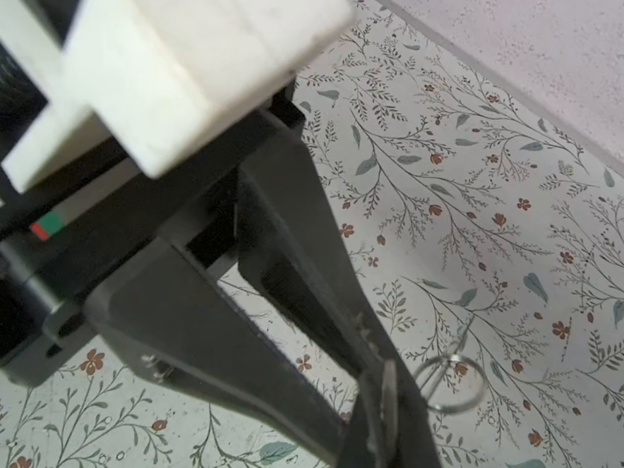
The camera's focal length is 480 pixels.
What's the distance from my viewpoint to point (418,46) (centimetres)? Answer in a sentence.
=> The camera is 68.8 centimetres from point (418,46).
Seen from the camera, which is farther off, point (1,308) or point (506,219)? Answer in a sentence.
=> Point (506,219) is the farther one.
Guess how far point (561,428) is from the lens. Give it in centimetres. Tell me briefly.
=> Roughly 41.0 centimetres.
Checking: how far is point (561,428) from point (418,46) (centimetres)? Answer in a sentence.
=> I'd say 51.3 centimetres.
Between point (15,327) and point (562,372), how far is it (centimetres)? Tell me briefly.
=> About 43.8 centimetres.
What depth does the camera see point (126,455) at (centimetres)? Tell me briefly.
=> 42.8 centimetres from the camera.
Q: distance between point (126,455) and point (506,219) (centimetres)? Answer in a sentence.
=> My estimate is 40.9 centimetres.
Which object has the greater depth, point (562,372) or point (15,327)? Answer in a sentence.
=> Point (562,372) is more distant.
